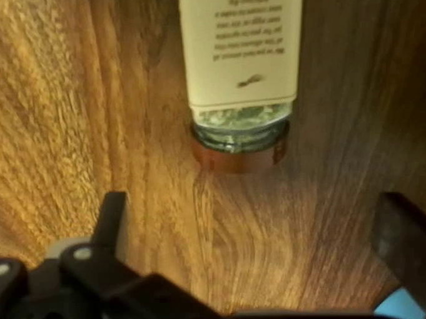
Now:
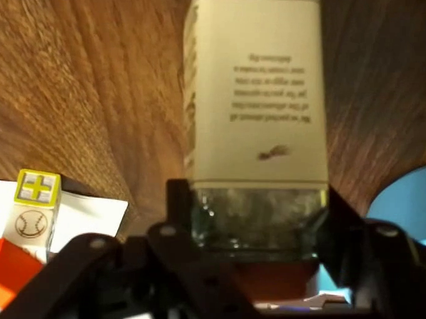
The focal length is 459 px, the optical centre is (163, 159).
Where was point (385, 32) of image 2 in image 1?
[380, 148]
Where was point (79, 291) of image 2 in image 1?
on the gripper
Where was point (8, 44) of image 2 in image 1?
[33, 150]
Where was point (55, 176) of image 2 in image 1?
hidden
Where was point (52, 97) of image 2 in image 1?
[63, 206]
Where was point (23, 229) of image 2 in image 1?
out of view
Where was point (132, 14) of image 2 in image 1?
[161, 124]
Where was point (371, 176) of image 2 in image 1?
[365, 291]
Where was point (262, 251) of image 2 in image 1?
moved
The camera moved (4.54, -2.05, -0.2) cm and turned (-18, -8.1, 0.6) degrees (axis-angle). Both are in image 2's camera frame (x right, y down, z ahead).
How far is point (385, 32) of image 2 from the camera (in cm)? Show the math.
Same point in image 1: (380, 148)
Lens distortion: small
Corrected for the turn = (380, 148) rotated by (18, 8.1, -0.6) degrees = (483, -13)
Shift in x = 483 - 385 = 98 px
Pixels from centre = 483 - 163 = 320 px
Depth = (focal length * move right - pixels from centre * move ahead) / shift = (459 * 4.54 - 320 * (-0.2)) / 98 = (2083.86 - (-64)) / 98 = 2147.86 / 98 = 21.9 cm
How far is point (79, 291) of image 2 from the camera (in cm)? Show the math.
Same point in image 1: it moves with the camera, so can't triangulate
Depth by eye ~ 10.0 cm
